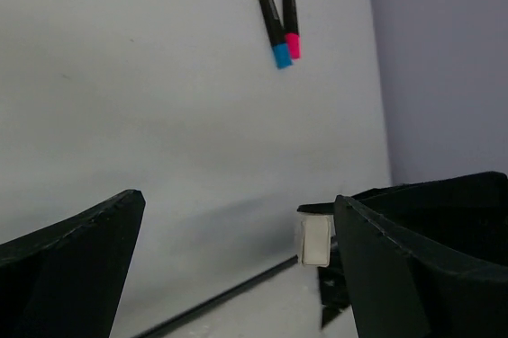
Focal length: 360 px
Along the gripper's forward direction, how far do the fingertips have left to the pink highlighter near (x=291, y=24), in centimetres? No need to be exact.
41 centimetres.
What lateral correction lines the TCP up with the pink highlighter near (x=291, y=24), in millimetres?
Right by 63 millimetres.
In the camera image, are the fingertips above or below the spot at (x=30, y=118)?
Below.
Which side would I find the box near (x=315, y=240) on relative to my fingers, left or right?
Right.
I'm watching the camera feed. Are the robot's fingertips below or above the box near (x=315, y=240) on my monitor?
Above.
